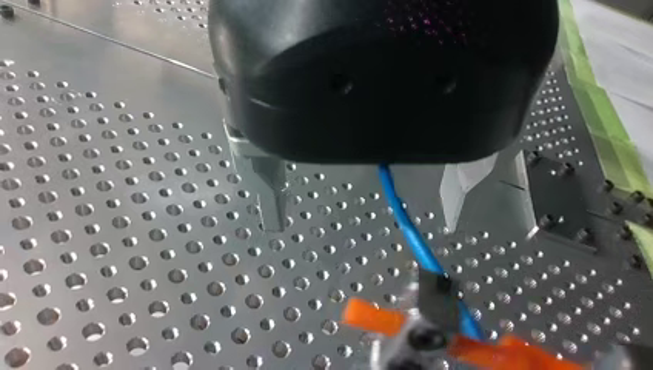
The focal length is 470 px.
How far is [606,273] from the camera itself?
32.8cm

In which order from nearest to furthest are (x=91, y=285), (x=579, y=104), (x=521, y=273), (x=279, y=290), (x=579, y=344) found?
1. (x=91, y=285)
2. (x=279, y=290)
3. (x=579, y=344)
4. (x=521, y=273)
5. (x=579, y=104)

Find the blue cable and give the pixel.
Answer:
[402, 221]

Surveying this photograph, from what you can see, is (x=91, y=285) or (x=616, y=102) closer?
(x=91, y=285)

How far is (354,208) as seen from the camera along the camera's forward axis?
304 mm

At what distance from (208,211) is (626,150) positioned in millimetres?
424

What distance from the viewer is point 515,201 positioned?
35.9 cm

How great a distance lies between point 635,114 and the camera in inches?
21.47

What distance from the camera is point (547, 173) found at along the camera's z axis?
0.39 metres

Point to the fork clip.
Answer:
(436, 306)

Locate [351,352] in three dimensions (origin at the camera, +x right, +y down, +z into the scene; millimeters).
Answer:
(10, 76, 232)

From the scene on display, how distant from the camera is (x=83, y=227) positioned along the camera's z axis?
23.9 cm

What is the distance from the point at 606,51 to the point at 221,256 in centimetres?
68.2

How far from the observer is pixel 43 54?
327 millimetres

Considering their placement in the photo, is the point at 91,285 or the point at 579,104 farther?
the point at 579,104

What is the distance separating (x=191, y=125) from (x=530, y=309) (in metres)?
0.25

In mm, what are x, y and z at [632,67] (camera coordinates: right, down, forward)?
(435, -192, 678)

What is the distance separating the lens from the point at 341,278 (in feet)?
0.86

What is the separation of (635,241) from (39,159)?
1.367 ft
